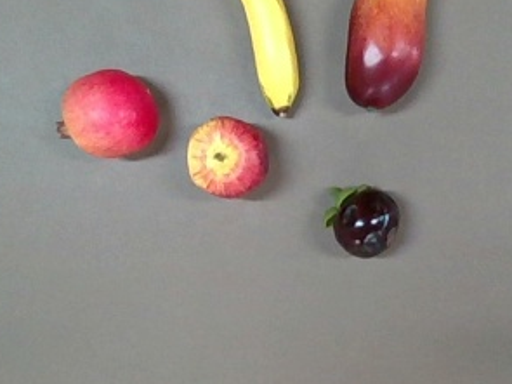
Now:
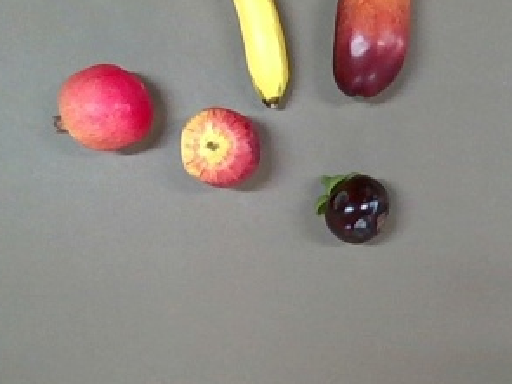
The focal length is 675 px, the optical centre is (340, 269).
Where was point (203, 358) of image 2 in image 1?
[208, 368]
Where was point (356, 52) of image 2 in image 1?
[370, 63]
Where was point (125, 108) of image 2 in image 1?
[131, 116]
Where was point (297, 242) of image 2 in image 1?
[305, 253]
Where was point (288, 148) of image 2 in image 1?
[298, 158]
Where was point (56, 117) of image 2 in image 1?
[59, 122]
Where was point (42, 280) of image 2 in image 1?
[44, 286]
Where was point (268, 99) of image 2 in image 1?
[277, 108]
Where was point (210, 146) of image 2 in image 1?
[218, 157]
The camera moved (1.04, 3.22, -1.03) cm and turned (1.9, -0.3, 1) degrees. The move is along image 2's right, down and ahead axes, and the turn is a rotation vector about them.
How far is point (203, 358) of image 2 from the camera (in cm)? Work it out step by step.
Same point in image 1: (208, 368)
Lens distortion: small
Without the rotation = (208, 368) rotated by (-1.9, 0.3, -1) degrees = (213, 393)
Disparity in y = 393 − 358 = 35 px
Pixels from centre = 393 − 269 = 124 px
Depth = (focal length × move down − pixels from centre × move ahead) / disparity = (675 × 3.22 − 124 × (-1.03)) / 35 = (2173.5 − (-127.72)) / 35 = 2301.22 / 35 = 65.7 cm
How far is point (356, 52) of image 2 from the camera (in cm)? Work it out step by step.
Same point in image 1: (370, 63)
Lens distortion: small
Without the rotation = (370, 63) rotated by (-1.9, 0.3, -1) degrees = (370, 87)
Disparity in y = 87 − 52 = 35 px
Pixels from centre = 87 − 269 = -182 px
Depth = (focal length × move down − pixels from centre × move ahead) / disparity = (675 × 3.22 − (-182) × (-1.03)) / 35 = (2173.5 − 187.46) / 35 = 1986.04 / 35 = 56.7 cm
